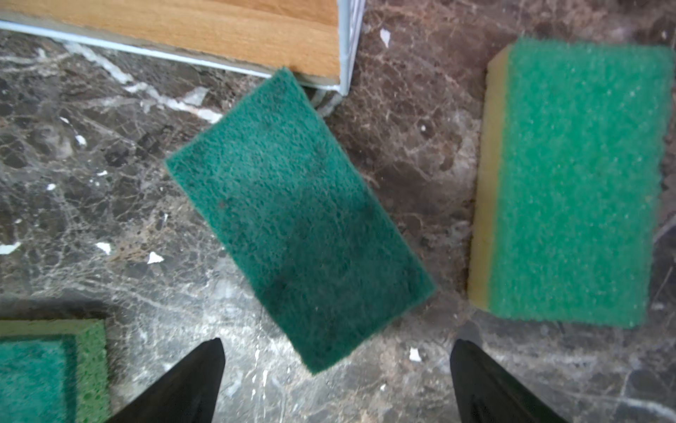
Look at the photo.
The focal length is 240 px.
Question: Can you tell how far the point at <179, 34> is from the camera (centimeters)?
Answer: 11.2 centimeters

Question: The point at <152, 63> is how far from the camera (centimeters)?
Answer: 12.5 centimeters

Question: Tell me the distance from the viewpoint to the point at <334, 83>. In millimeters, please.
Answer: 116 millimeters

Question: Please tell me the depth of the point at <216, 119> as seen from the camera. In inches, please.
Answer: 5.0 inches

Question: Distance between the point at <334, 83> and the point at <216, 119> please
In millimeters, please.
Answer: 65 millimeters

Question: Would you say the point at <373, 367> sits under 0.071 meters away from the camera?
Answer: no

